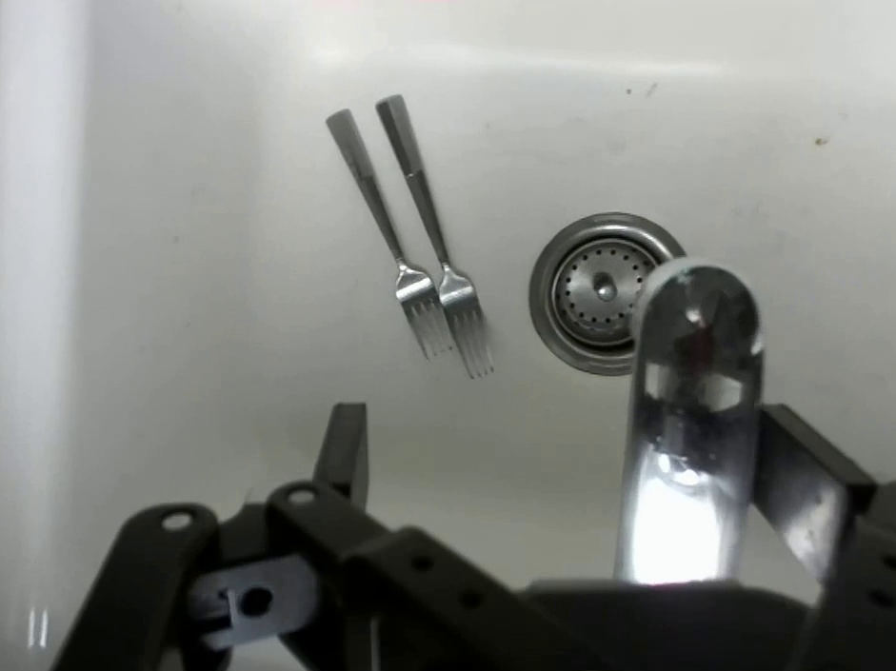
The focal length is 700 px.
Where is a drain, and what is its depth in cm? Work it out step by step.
Position in the image: (598, 260)
Edges: (563, 359), (630, 214)
Apparent size = √((630 - 563)² + (359 - 214)²) = 160 px
Real size ≈ 11.1 cm
Distance from the camera = focal length × real size / apparent size = 700 × 11.1 / 160 = 48.6 cm
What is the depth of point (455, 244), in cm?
50.3
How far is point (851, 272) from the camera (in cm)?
46.0
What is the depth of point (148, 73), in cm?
38.6
